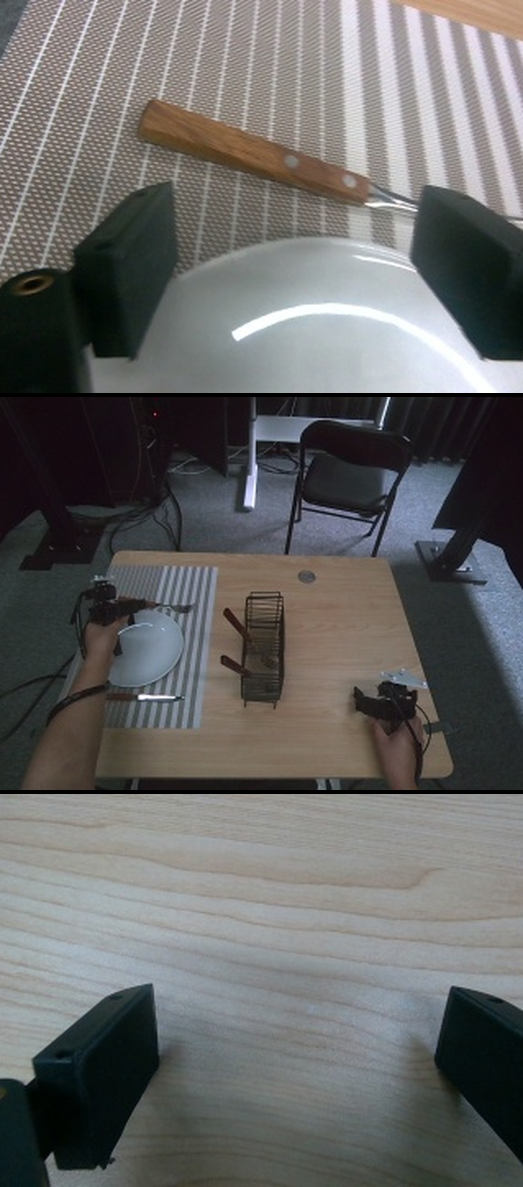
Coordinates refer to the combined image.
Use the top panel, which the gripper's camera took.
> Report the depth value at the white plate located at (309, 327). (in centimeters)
approx. 12.7 centimeters
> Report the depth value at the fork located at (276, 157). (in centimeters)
approx. 14.5 centimeters
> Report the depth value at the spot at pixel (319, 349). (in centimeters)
approx. 12.6 centimeters
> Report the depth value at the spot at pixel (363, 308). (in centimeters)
approx. 13.0 centimeters
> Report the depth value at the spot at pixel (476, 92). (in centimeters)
approx. 21.1 centimeters
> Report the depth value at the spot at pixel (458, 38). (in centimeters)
approx. 22.8 centimeters
